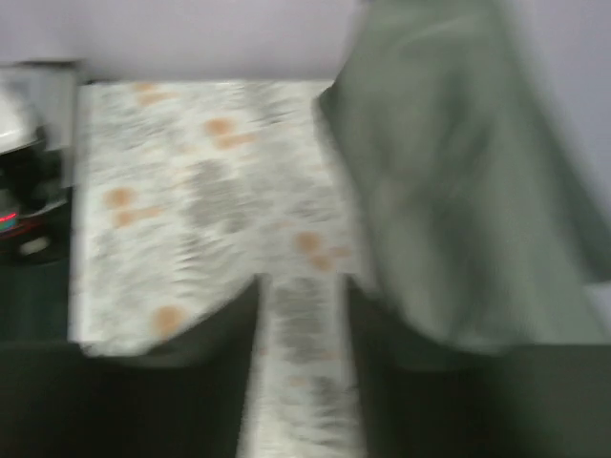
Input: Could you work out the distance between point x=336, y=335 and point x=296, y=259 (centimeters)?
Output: My estimate is 13.1 centimeters.
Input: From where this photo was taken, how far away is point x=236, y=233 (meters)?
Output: 0.590 meters or so.
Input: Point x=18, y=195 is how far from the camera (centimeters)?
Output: Somewhere near 49.1 centimeters.
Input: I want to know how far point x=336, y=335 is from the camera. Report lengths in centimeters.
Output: That's 54.0 centimeters.
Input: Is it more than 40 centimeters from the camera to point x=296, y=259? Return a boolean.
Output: true
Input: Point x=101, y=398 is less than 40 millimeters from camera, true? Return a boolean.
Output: false
